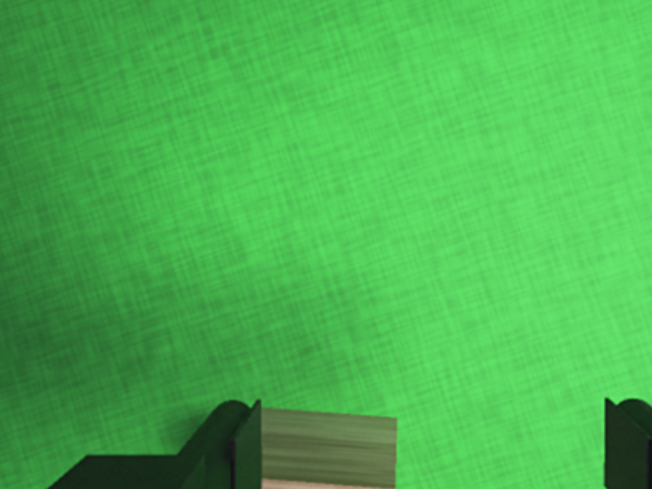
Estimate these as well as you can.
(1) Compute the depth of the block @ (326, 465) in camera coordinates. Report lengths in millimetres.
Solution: 230 mm.
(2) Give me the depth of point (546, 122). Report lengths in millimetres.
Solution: 264 mm.
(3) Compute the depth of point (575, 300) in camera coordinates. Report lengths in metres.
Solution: 0.267 m.
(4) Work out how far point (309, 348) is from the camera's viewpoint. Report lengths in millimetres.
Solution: 291 mm.
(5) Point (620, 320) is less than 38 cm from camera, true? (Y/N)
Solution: Y.
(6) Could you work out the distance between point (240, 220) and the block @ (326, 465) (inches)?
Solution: 5.3 in.
